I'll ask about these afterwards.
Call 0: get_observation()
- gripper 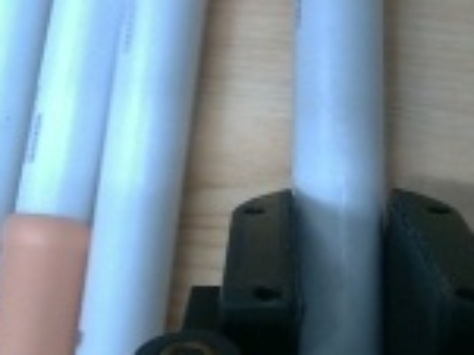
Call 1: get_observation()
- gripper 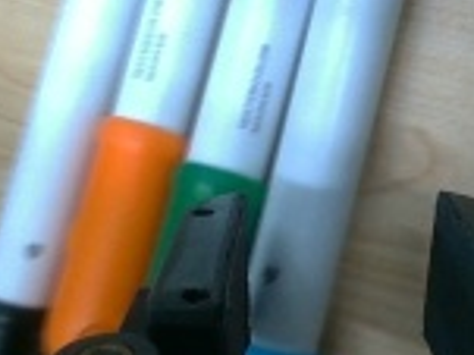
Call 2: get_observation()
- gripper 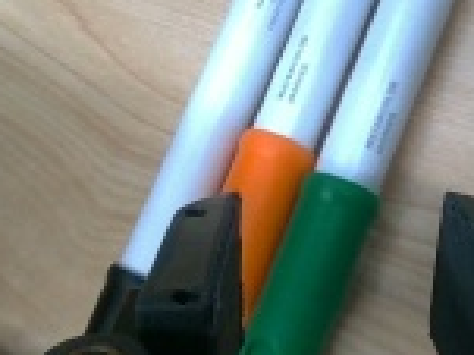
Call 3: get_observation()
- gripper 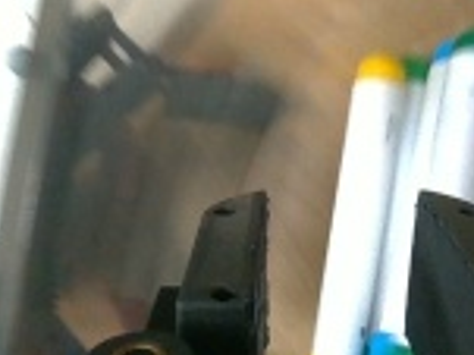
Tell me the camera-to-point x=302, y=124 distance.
About 246 mm from the camera.
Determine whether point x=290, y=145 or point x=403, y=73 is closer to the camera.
Point x=403, y=73 is closest.
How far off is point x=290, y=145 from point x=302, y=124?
About 9 mm.
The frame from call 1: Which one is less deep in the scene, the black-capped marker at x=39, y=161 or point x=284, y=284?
Point x=284, y=284 is closer to the camera.
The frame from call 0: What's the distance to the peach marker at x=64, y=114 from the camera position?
The camera is 126 mm from the peach marker at x=64, y=114.
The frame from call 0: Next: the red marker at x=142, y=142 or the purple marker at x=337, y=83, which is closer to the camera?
The purple marker is closer to the camera.
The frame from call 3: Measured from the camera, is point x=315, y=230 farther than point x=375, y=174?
Yes
